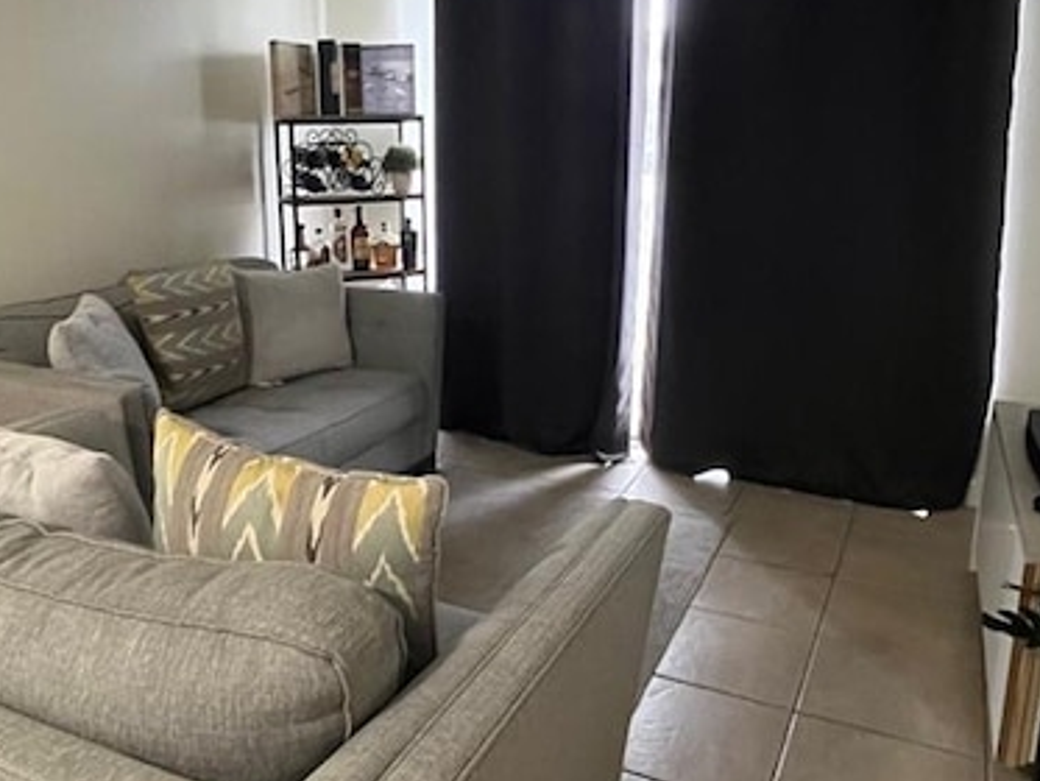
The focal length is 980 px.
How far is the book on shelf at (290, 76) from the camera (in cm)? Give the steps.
Endpoints: (292, 42), (294, 120)
Actual size ≈ 29.3 cm
Size in pixels = √((294 − 292)² + (120 − 42)²) = 78 px
Distance = focal length × actual size / size in pixels = 980 × 29.3 / 78 = 368.1 cm
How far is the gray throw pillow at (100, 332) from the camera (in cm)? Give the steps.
Endpoints: (47, 360), (147, 361)
Actual size ≈ 26.3 cm
Size in pixels = √((147 − 47)² + (361 − 360)²) = 100 px
Distance = focal length × actual size / size in pixels = 980 × 26.3 / 100 = 257.7 cm
